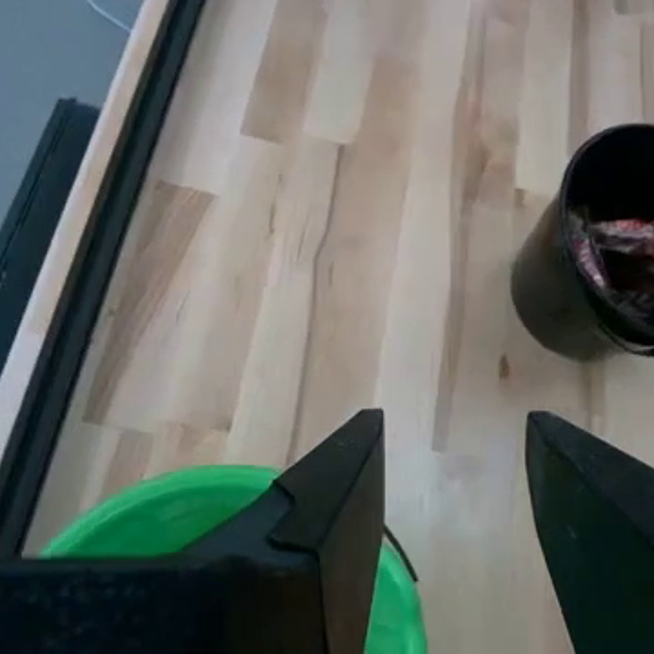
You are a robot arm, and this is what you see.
How far left or right of the fingertips is the black bucket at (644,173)? In mm, please. Just the number. Positive means left. -> -157
how far in front of the tool tip is the black bucket, along the approach
In mm, please. Just the number. -> 330
How far above or below the gripper's pointing line is the black bucket in the wrist camera image? In mm, please. Just the number. Use signs: + is down. -> -20
